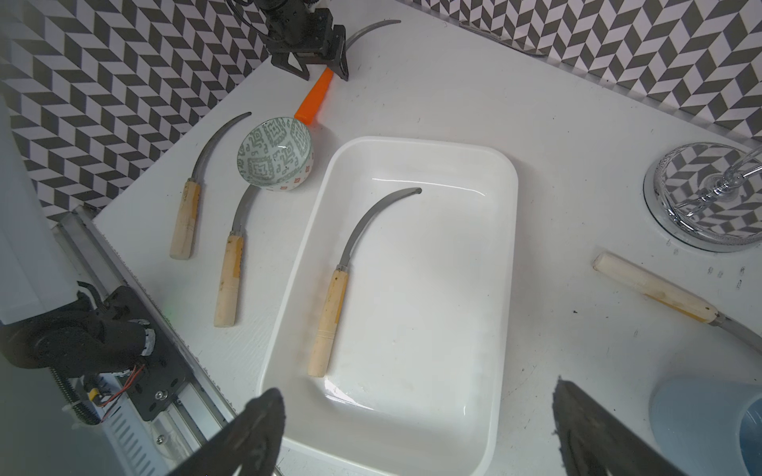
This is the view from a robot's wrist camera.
1. How far apart sideways are the gripper tips and the white storage box near x=433, y=313, and in what direction, in centimeters?
4.3 centimetres right.
2. do i go right to grab the light blue mug near x=709, y=425? Reply YES or NO.
YES.
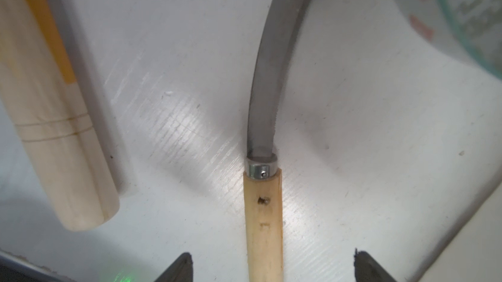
3. How far apart sideways are the gripper tips and the wooden handle near x=38, y=92, and in what direction, in centimeters?
8.6 centimetres left.
